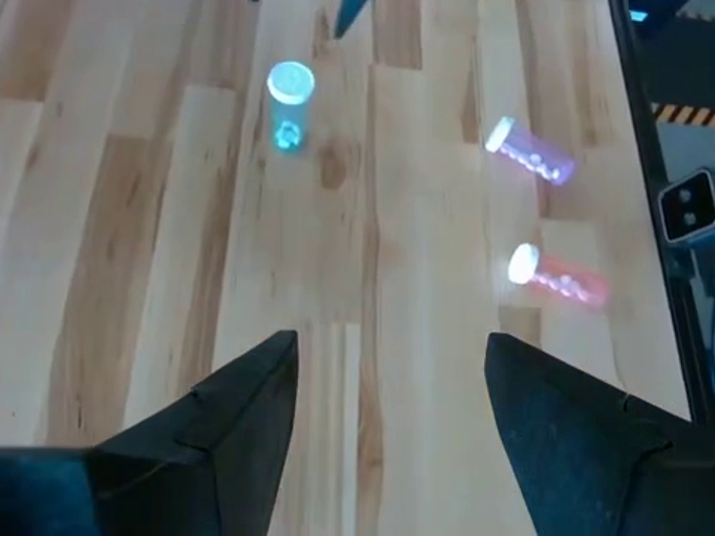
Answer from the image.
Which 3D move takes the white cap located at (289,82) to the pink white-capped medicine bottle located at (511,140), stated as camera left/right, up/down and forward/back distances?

right 6.1 inches, down 0.5 inches and forward 3.0 inches

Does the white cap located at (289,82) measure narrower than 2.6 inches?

yes

